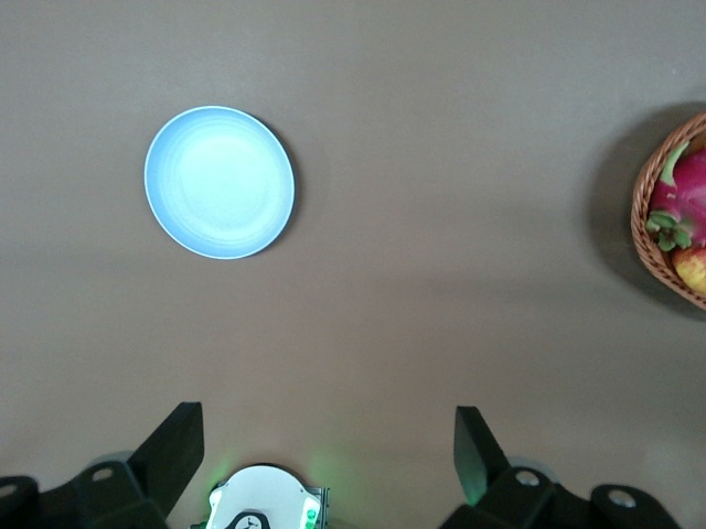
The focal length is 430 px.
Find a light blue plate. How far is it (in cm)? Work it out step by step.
Position in the image: (218, 179)
Endpoints: (219, 107), (219, 258)
Span in the image = 258 - 107 = 151 px
True span ≈ 19.8 cm
Distance from the camera = focal length · true span / span in the image = 430 · 19.8 / 151 = 56.4 cm
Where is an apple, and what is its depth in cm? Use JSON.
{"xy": [690, 261], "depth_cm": 51.3}
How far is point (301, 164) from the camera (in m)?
0.573
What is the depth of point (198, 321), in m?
0.645
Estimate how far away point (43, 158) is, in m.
0.585
